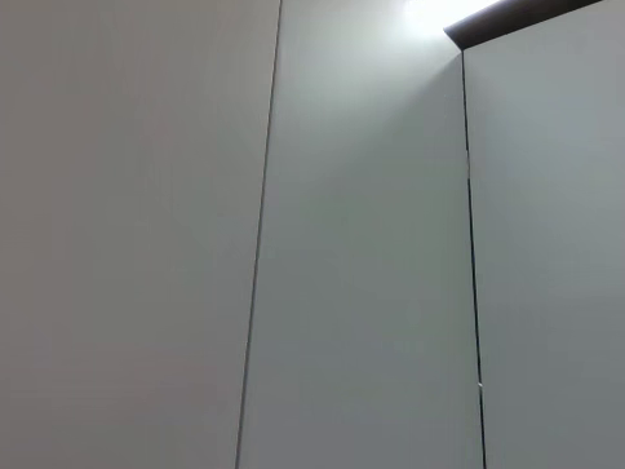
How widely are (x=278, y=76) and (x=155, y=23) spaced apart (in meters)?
0.165

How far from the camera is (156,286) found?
55.0cm

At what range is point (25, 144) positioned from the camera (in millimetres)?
483

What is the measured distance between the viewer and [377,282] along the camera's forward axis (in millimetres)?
834

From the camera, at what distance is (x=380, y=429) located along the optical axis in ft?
2.531

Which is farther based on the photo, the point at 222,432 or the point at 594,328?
the point at 594,328

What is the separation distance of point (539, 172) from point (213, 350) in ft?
2.061

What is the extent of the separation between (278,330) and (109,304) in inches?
7.33

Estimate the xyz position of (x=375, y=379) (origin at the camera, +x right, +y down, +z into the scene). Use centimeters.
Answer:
(6.2, 14.4, 78.5)

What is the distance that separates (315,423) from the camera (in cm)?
68.0

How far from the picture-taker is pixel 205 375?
1.883ft

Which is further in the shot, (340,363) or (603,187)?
(603,187)

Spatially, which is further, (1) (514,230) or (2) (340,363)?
(1) (514,230)

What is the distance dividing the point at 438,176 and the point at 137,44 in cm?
54.3

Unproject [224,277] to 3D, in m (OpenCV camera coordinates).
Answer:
(-0.069, 0.034, 0.615)

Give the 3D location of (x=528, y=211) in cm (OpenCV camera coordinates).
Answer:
(28.5, -3.1, 105.2)

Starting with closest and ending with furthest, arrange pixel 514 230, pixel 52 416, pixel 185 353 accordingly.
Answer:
1. pixel 52 416
2. pixel 185 353
3. pixel 514 230

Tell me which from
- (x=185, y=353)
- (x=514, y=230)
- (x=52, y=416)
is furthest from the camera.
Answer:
(x=514, y=230)

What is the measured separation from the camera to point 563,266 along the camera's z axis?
987mm

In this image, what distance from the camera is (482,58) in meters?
1.209

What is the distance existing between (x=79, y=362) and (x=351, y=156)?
436mm

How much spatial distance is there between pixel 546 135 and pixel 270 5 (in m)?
0.479

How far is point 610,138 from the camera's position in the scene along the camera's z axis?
1002mm
